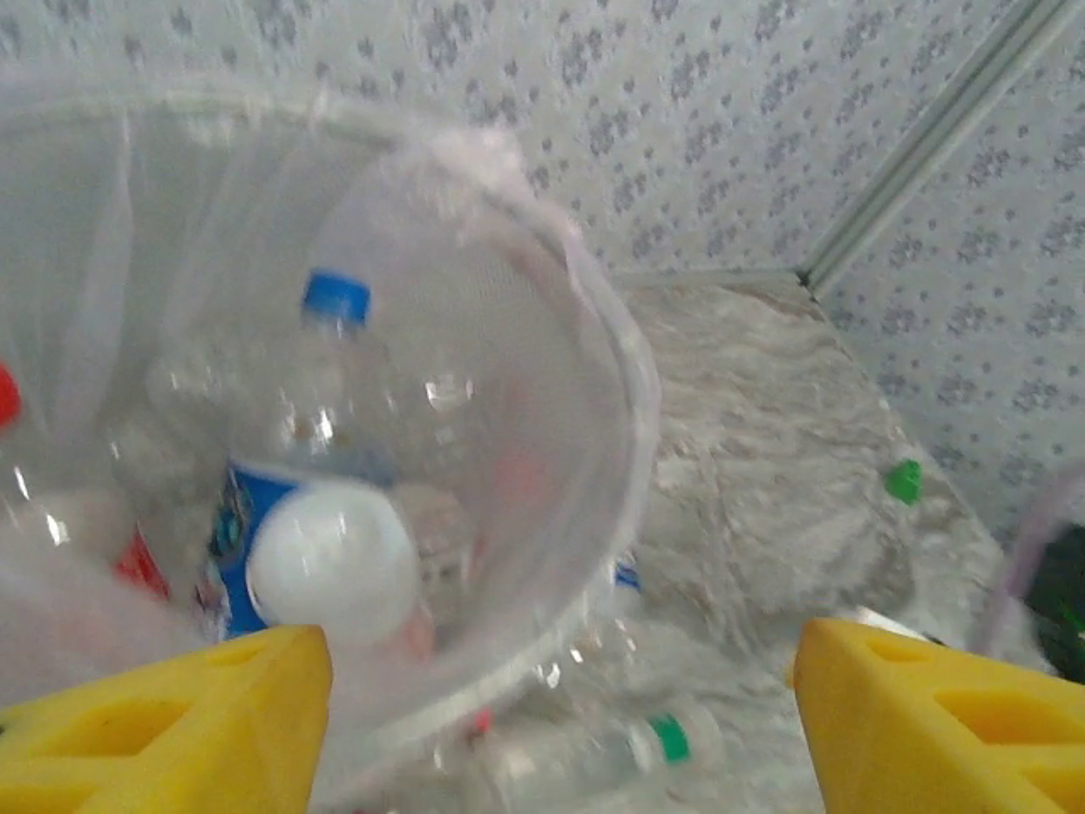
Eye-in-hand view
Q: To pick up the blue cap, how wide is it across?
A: about 2.8cm
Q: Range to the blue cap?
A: about 30.5cm
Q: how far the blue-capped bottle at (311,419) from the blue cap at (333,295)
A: about 5.8cm
